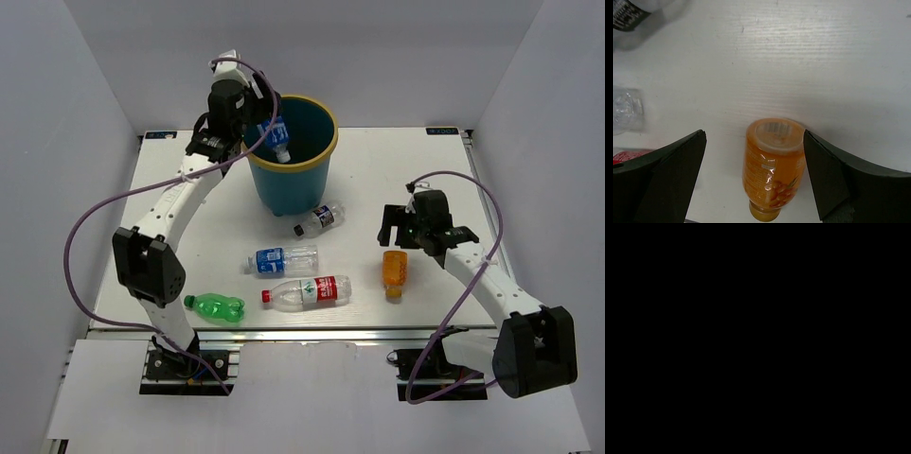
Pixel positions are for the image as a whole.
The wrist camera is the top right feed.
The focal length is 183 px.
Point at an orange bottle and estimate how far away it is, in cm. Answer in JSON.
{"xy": [773, 176], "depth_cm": 16.3}
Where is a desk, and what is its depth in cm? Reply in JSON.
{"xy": [808, 65], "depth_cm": 19.9}
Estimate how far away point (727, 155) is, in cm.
24.7
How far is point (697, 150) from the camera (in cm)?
13.0
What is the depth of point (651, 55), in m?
0.24
